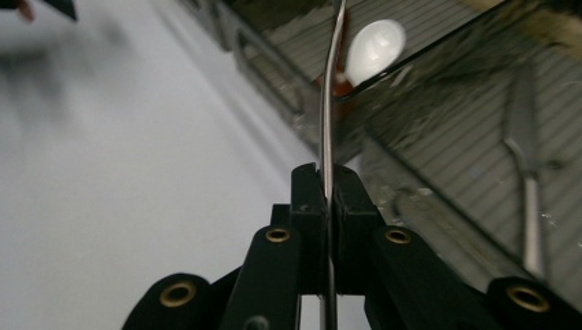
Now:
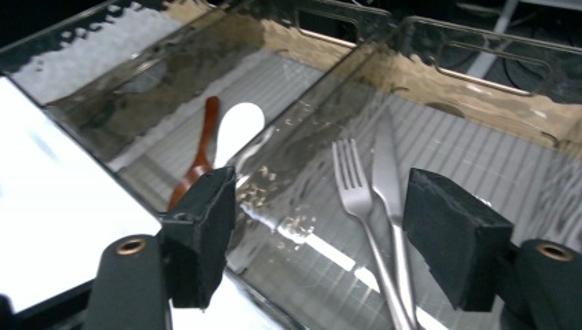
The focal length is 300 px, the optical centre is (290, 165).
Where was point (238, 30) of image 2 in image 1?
out of view
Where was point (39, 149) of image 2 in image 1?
[164, 25]
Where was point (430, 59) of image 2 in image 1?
out of view
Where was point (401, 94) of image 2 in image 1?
[562, 50]
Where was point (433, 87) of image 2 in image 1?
out of view
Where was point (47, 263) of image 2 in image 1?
[173, 128]
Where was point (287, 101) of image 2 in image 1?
[424, 31]
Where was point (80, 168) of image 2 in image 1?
[203, 51]
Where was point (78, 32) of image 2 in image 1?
out of view
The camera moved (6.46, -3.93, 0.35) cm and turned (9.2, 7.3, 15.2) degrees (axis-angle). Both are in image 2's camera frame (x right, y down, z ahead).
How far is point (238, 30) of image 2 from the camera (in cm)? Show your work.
Same point in image 1: out of view, so can't triangulate
Depth by eye ≈ 33.3 cm
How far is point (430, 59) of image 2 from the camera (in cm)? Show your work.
Same point in image 1: out of view, so can't triangulate
Depth by eye ≈ 27.6 cm
